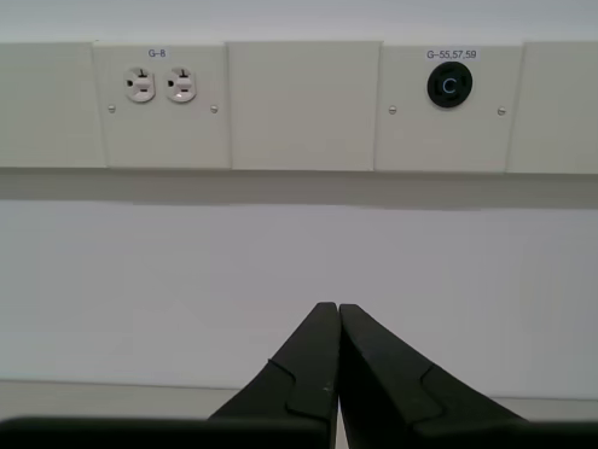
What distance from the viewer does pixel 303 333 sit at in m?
0.09

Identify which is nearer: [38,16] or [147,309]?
[38,16]

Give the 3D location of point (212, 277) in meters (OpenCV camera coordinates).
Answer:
(-0.103, 0.063, 0.562)

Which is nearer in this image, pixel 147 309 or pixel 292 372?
pixel 292 372

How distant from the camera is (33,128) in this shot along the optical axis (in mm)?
462

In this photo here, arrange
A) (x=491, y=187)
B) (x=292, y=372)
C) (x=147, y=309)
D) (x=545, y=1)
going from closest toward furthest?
1. (x=292, y=372)
2. (x=545, y=1)
3. (x=491, y=187)
4. (x=147, y=309)

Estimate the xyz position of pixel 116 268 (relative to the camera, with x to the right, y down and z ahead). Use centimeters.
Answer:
(-21.8, 5.3, 56.2)

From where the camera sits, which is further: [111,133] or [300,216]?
[300,216]

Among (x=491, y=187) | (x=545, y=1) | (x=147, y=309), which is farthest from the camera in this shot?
(x=147, y=309)

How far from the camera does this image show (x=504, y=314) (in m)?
0.56

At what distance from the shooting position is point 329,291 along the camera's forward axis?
1.847 ft

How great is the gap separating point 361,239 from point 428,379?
1.559 feet

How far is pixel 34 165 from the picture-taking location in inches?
18.68

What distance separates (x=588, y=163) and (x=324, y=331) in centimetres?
46.4

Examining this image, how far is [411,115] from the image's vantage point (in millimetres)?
443

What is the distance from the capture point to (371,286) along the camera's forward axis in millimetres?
559

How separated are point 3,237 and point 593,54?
0.65 meters

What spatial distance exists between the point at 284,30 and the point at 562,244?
38.4 centimetres

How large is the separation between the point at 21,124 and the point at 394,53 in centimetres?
36.3

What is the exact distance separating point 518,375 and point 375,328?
0.59 metres

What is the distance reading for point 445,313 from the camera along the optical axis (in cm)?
56.6

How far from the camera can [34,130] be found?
0.46 meters

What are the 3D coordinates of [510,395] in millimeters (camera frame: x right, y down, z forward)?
(270, 218, 596)
